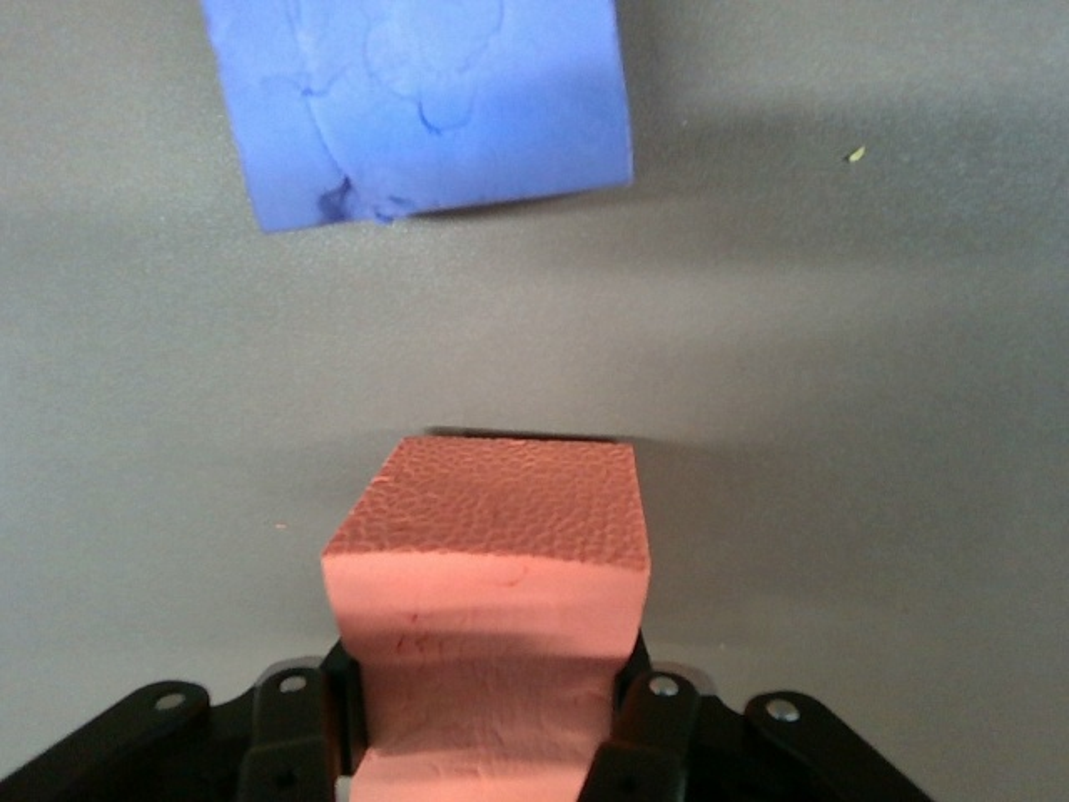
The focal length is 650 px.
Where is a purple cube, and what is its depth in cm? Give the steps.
Pixel: (418, 106)
Edges: (229, 116), (623, 81)
Size in the image = sqrt((623 - 229)^2 + (116 - 81)^2) = 396 px
True size: about 6.0 cm
Distance from the camera = focal length * true size / size in the image = 650 * 6.0 / 396 = 9.8 cm
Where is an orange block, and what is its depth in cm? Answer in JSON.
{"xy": [486, 619], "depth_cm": 12.1}
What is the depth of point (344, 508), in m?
0.191
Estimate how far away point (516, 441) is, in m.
0.169
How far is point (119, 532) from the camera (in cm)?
20.4
